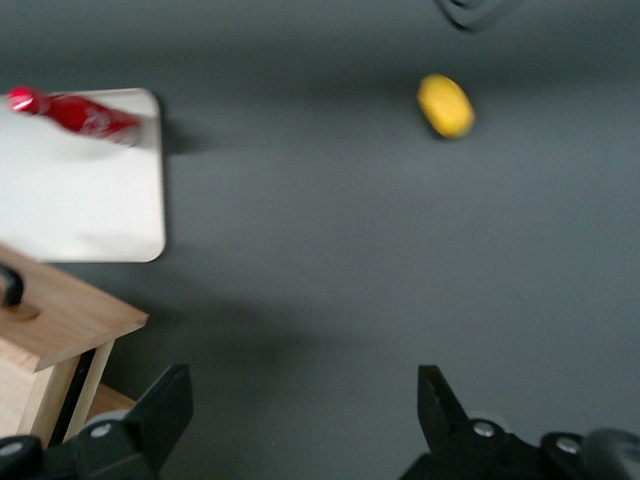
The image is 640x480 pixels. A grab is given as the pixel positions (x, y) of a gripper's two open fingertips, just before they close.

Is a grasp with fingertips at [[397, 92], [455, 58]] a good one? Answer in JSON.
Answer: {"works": false, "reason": "slips"}

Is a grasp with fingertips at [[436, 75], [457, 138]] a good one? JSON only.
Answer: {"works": true}

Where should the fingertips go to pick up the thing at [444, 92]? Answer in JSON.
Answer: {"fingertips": [[421, 122], [467, 94]]}

